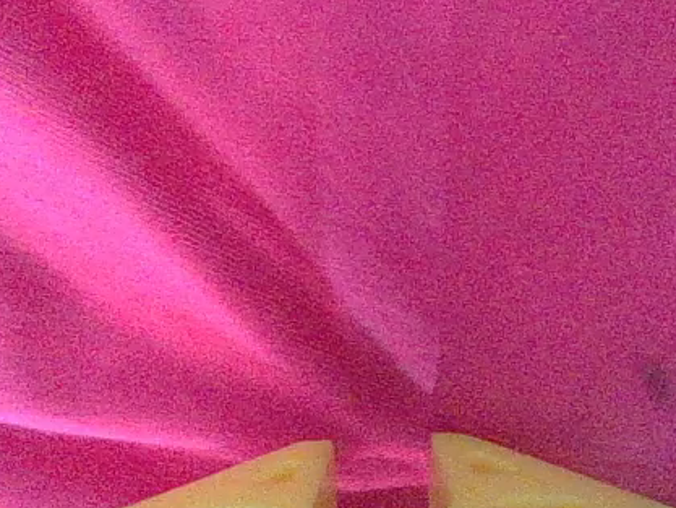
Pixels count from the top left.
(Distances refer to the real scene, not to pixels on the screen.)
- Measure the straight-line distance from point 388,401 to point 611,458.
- about 3.5 cm
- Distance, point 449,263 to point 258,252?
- about 2.8 cm
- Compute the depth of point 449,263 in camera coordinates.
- about 8.8 cm
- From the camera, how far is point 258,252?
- about 9.5 cm
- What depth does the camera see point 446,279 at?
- about 8.9 cm
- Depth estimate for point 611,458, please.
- about 9.4 cm
